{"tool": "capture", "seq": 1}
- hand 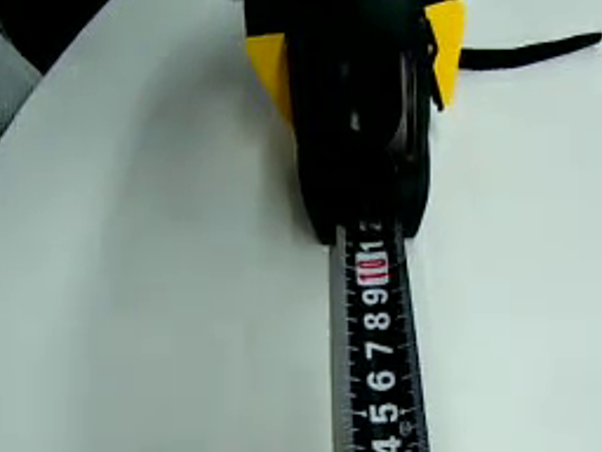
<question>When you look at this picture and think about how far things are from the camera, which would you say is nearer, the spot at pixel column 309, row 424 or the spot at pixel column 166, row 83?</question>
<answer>the spot at pixel column 309, row 424</answer>
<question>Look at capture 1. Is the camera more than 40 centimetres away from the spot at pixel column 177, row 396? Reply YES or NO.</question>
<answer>NO</answer>
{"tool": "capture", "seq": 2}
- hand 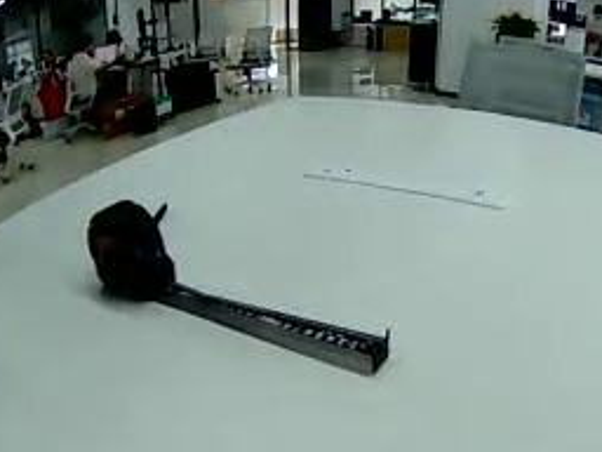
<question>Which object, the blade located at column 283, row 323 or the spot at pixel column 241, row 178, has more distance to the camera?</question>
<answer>the spot at pixel column 241, row 178</answer>
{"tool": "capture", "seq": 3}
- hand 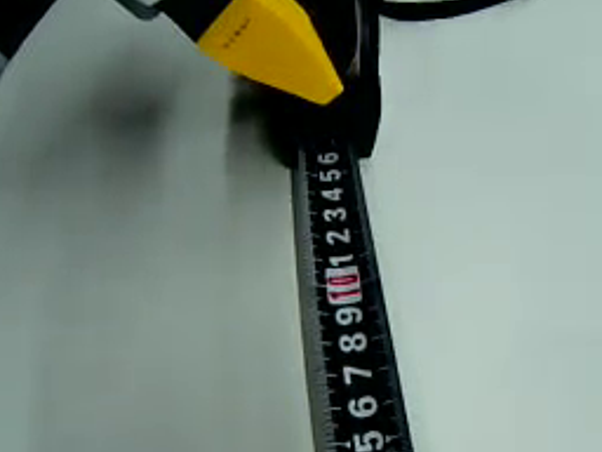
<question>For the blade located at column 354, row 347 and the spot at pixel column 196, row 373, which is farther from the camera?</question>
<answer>the spot at pixel column 196, row 373</answer>
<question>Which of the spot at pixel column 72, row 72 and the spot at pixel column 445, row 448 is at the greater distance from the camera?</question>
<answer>the spot at pixel column 72, row 72</answer>
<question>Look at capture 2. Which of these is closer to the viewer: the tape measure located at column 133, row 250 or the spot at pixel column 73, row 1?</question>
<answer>the tape measure located at column 133, row 250</answer>
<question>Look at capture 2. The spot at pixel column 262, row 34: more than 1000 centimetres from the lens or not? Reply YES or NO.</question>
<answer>NO</answer>
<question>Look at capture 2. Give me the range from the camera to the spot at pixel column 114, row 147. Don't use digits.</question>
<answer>four hundred twenty-seven centimetres</answer>
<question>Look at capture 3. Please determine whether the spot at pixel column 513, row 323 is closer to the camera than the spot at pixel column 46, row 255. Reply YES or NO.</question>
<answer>YES</answer>
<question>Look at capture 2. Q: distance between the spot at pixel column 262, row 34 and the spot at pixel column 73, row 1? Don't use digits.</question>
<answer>two hundred sixty-six centimetres</answer>
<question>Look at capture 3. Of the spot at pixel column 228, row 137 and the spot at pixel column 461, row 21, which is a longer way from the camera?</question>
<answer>the spot at pixel column 461, row 21</answer>
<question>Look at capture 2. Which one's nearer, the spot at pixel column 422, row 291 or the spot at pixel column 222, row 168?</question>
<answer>the spot at pixel column 422, row 291</answer>
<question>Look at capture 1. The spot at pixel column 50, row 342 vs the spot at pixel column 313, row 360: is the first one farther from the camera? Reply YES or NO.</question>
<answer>YES</answer>
